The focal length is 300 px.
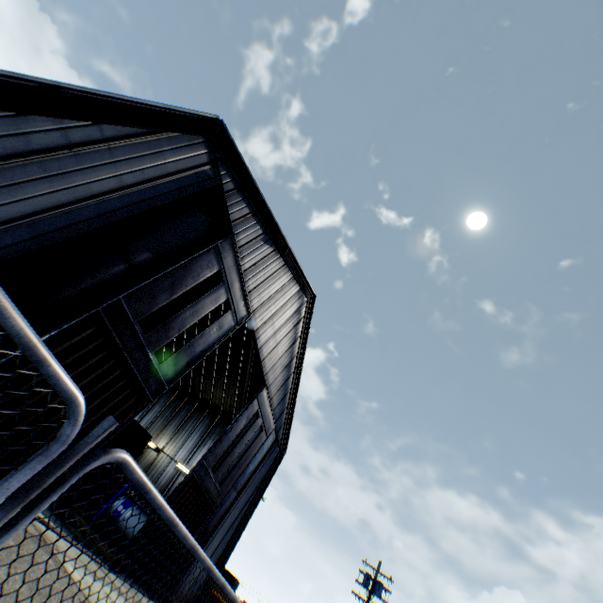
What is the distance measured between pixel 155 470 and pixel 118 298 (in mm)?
22119

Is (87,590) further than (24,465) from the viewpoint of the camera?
Yes

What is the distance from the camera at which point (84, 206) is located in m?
8.45

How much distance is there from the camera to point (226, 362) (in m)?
26.8

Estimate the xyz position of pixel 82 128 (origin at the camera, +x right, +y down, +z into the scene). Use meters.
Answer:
(-5.79, -4.57, 7.96)

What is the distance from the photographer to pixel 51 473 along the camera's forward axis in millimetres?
1334

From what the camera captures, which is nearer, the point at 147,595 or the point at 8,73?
the point at 8,73

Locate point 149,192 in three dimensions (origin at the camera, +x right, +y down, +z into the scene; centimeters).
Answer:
(-500, -358, 991)

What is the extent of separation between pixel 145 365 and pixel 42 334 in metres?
3.53

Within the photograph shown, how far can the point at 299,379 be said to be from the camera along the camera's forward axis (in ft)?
75.7

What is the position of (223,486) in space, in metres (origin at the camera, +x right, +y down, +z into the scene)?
(-4.64, 11.04, 17.98)

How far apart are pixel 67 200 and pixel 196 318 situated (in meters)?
6.15

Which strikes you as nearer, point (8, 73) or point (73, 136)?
point (8, 73)

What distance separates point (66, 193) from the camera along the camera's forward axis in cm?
802

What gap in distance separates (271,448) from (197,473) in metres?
7.78

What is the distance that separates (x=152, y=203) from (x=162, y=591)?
1939 centimetres

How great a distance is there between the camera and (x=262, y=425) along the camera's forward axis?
20.2 metres

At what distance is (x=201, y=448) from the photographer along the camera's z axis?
2580cm

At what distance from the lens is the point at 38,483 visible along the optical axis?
1.30 m

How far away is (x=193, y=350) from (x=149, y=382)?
2165 mm

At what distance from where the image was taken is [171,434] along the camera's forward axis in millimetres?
27203

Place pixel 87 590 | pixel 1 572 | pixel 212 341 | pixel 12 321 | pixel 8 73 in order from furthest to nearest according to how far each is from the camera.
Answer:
pixel 212 341, pixel 87 590, pixel 8 73, pixel 1 572, pixel 12 321

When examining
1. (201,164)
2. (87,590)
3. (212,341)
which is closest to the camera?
(87,590)
